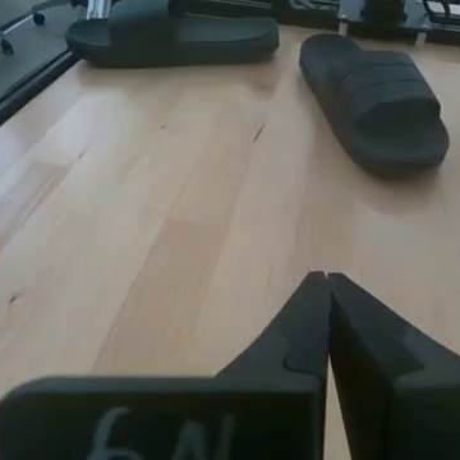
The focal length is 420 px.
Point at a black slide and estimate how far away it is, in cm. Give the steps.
Location: (381, 106)
Endpoints: (330, 125), (421, 75)
Size in pixels = sqrt((421 - 330)^2 + (125 - 75)^2) = 104 px
Actual size: about 8.8 cm
Depth = focal length * actual size / size in pixels = 420 * 8.8 / 104 = 35.5 cm
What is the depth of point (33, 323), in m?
0.24
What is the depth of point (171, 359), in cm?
23.2
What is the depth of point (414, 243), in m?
0.30
